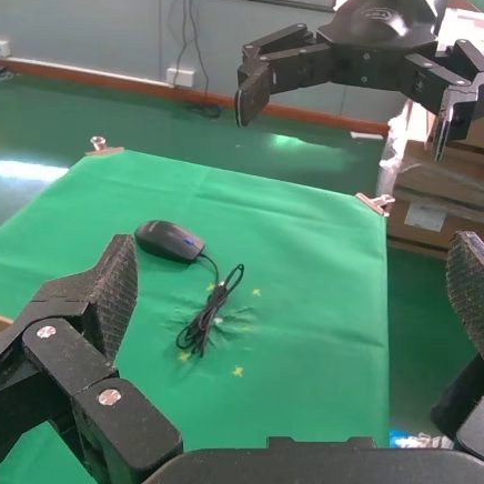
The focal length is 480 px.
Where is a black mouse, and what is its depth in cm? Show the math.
Location: (169, 241)
Opposite edges: (136, 231), (202, 250)
Size in pixels = √((202 - 136)² + (250 - 231)²) = 69 px
Actual size ≈ 9.7 cm
Depth = focal length × actual size / size in pixels = 480 × 9.7 / 69 = 67.5 cm
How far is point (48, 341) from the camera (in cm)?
10.1
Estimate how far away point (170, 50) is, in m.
2.883
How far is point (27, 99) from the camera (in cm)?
287.1
